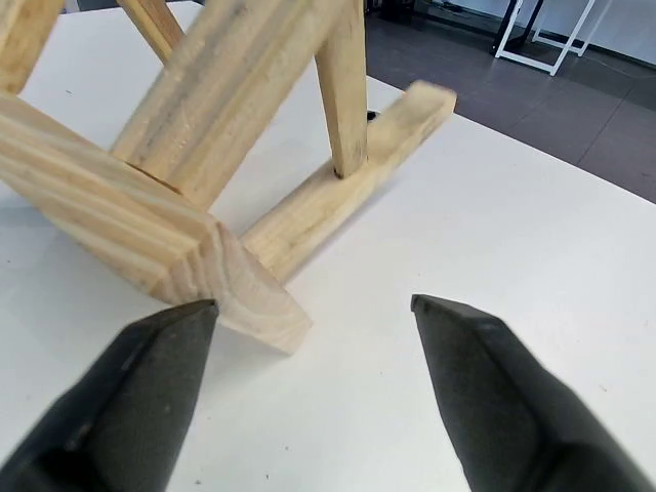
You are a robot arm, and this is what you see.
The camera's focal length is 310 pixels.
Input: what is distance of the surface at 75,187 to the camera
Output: about 10.1 cm
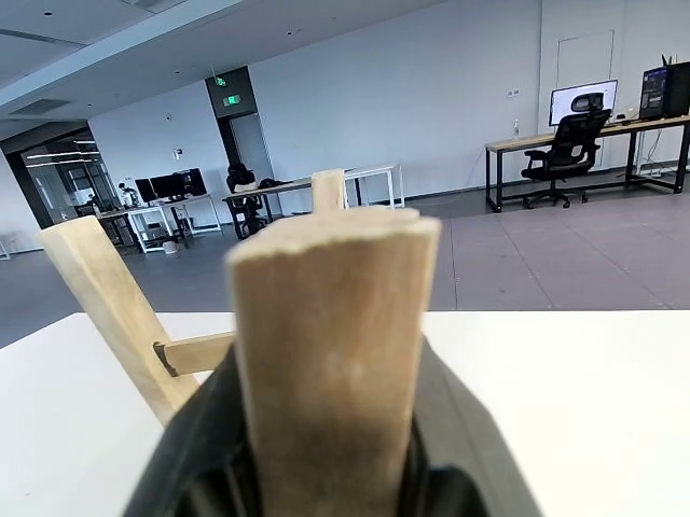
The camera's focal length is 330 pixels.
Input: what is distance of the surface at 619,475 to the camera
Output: about 21.3 cm
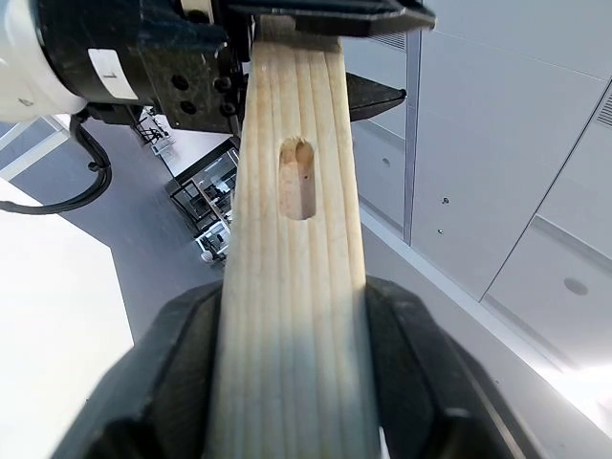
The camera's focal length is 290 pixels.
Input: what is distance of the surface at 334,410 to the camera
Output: about 7.2 cm
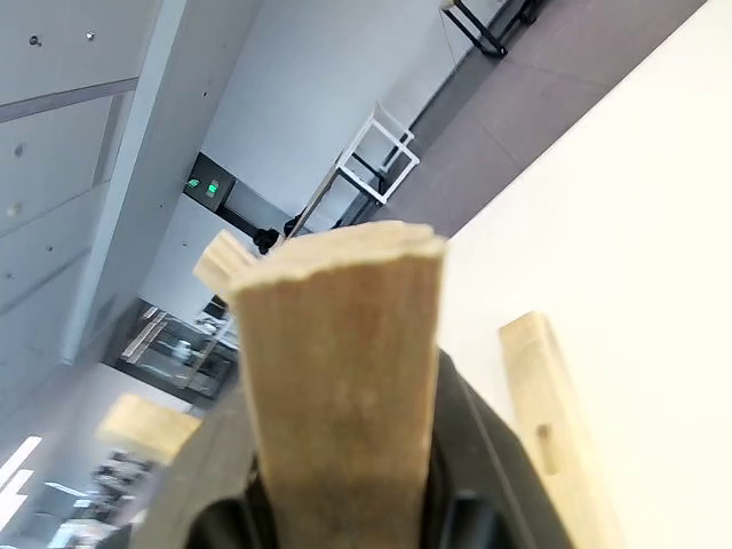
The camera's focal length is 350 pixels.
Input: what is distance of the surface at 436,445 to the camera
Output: about 5.8 cm
